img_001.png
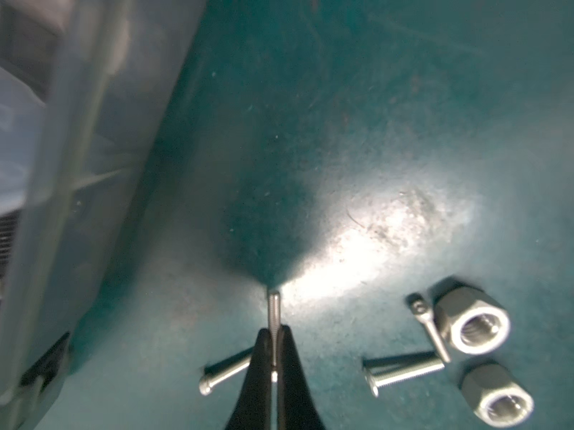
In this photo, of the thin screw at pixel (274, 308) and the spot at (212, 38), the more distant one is the thin screw at pixel (274, 308).
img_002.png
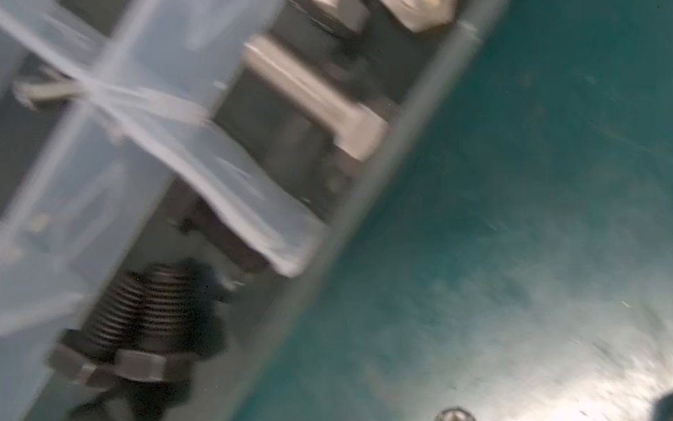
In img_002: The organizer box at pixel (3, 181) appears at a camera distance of 7.7 inches.
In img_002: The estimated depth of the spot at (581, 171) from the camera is 5.9 inches.
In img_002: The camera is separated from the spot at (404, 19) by 5.9 inches.
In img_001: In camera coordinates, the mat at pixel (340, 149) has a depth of 3.6 inches.
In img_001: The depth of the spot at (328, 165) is 3.7 inches.
